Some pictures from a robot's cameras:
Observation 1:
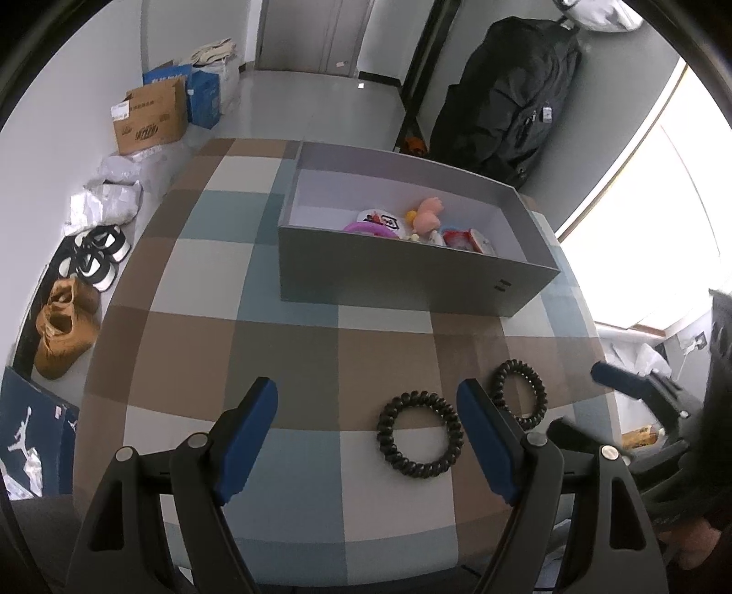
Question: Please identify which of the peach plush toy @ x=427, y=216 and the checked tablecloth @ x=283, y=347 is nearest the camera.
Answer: checked tablecloth

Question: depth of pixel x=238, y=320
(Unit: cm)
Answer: 15.9

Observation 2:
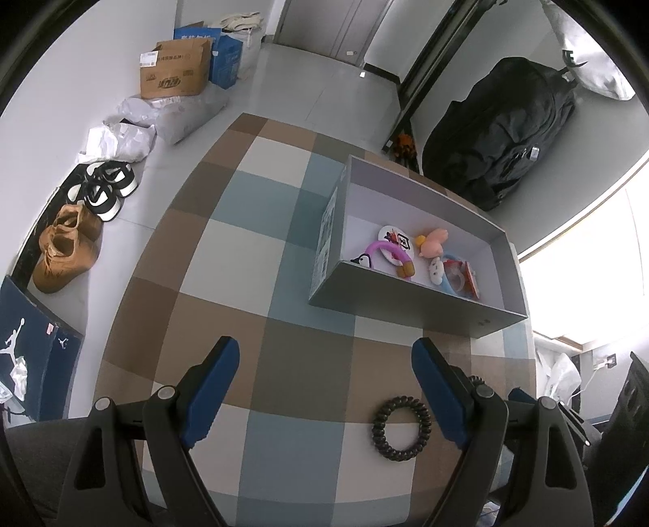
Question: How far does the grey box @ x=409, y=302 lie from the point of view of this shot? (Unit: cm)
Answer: 15.6

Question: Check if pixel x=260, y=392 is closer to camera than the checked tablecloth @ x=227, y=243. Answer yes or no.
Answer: yes

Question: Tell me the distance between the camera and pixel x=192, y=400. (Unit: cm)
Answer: 6.5

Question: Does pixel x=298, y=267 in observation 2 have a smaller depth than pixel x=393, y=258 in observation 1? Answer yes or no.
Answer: no

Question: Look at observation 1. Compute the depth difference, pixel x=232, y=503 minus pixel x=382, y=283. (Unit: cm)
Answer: -5.7

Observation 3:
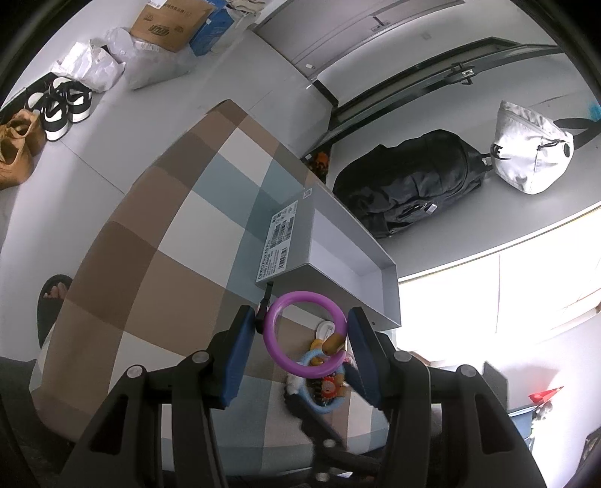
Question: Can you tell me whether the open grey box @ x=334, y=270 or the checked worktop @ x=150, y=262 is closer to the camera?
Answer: checked worktop

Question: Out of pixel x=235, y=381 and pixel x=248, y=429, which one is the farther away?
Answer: pixel x=248, y=429

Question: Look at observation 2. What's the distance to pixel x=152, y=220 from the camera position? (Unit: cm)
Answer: 58.9

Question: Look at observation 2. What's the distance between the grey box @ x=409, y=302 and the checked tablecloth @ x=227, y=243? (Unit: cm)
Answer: 13.6

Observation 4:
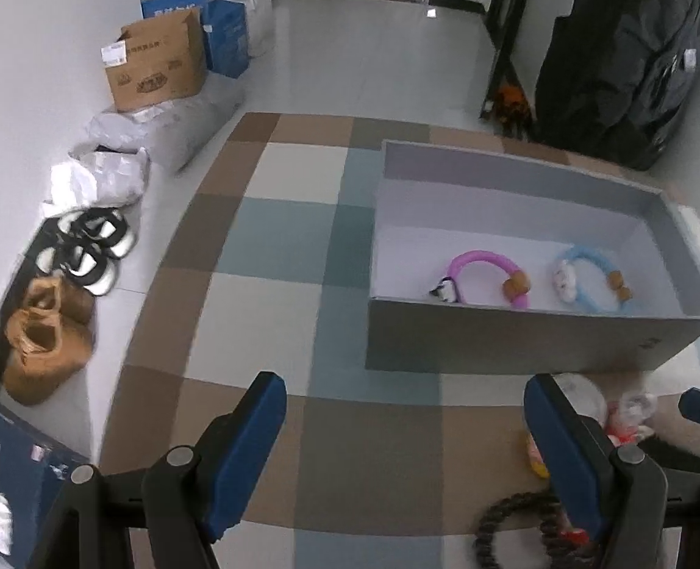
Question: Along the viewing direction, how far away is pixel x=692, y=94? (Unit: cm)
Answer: 30.6

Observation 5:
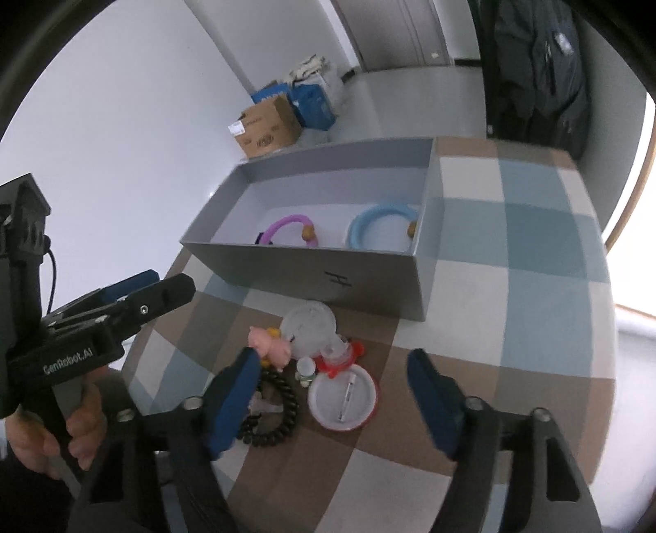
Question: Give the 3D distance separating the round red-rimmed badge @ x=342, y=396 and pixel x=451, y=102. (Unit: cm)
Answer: 156.5

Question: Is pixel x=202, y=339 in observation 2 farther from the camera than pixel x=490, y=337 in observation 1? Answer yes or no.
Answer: no

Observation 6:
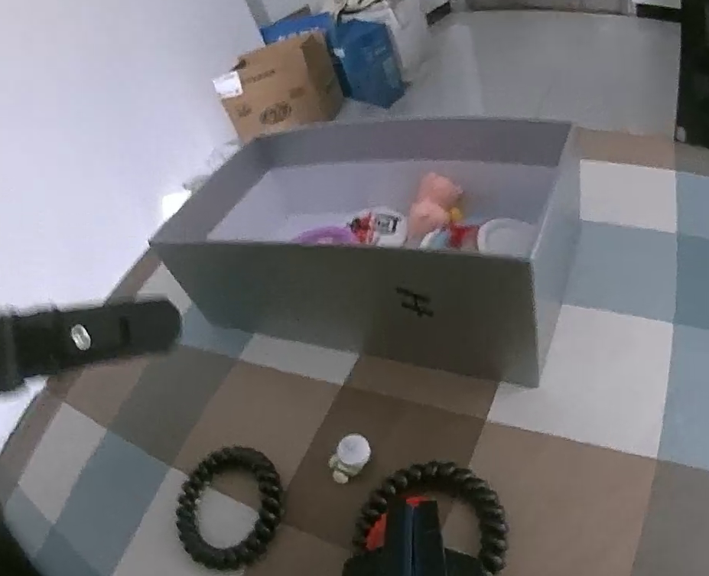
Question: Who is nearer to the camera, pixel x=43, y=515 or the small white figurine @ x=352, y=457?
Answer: small white figurine @ x=352, y=457

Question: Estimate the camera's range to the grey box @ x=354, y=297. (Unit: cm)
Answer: 17.5

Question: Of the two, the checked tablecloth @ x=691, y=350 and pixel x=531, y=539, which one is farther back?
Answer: checked tablecloth @ x=691, y=350

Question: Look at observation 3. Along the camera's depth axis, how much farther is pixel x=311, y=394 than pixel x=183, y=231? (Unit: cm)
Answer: 3.1

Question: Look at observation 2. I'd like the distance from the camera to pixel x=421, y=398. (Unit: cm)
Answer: 17.2

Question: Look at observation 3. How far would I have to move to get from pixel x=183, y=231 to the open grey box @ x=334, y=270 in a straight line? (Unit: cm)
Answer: 19.9

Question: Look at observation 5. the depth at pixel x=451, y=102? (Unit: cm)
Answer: 104.1

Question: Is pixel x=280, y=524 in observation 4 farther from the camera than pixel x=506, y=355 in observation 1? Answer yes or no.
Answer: no

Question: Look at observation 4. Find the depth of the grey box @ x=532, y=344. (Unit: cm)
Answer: 14.6

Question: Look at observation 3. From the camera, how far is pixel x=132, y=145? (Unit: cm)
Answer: 51.7

